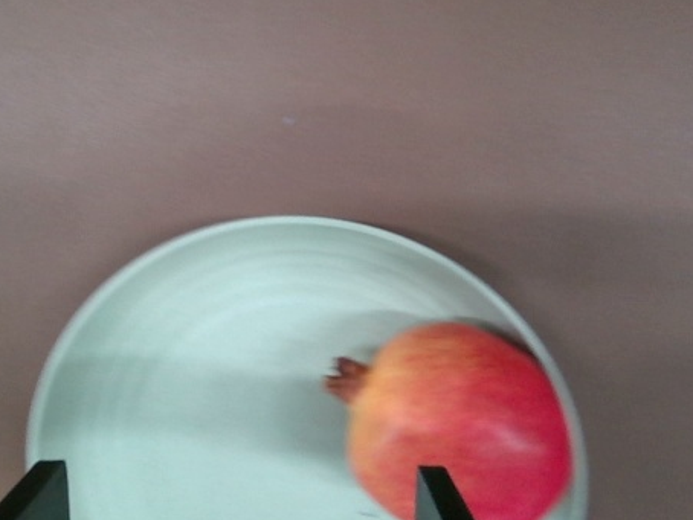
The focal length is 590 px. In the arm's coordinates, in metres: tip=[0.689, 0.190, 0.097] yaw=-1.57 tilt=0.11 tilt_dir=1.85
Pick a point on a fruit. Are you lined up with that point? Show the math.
Fruit: at (451, 395)
Spot straight below the gripper: (279, 376)
Error right in the image ≈ 0.060 m
Error up in the image ≈ 0.014 m, after correcting for the viewing angle (in raw pixels, the point is below the landing spot)
Image right, in the arm's axes = (cos(yaw), sin(yaw)) = (cos(-1.57), sin(-1.57)) = (0.001, -1.000)
Image up, in the arm's axes = (-sin(yaw), cos(yaw)) = (1.000, 0.001)
Move = error right × image right + error up × image up = 0.060 × (0.001, -1.000) + 0.014 × (1.000, 0.001) = (0.014, -0.060) m
Target = tip + move = (0.689, 0.190) + (0.014, -0.060) = (0.703, 0.130) m
Length of the move = √(0.014² + (-0.060)²) = 0.062 m
Lined up (within 0.02 m)? 0.062 ≥ 0.02, so no
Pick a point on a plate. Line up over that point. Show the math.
Plate: at (223, 511)
Spot straight below the gripper: (279, 376)
Error right in the image ≈ -0.026 m
Error up in the image ≈ -0.062 m
Image right, in the arm's axes = (cos(yaw), sin(yaw)) = (cos(-1.57), sin(-1.57)) = (0.001, -1.000)
Image up, in the arm's axes = (-sin(yaw), cos(yaw)) = (1.000, 0.001)
Move = error right × image right + error up × image up = -0.026 × (0.001, -1.000) + (-0.062) × (1.000, 0.001) = (-0.062, 0.026) m
Target = tip + move = (0.689, 0.190) + (-0.062, 0.026) = (0.627, 0.216) m
Length of the move = √((-0.062)² + 0.026²) = 0.067 m
Lined up already (within 0.02 m)? 0.067 ≥ 0.02, so no
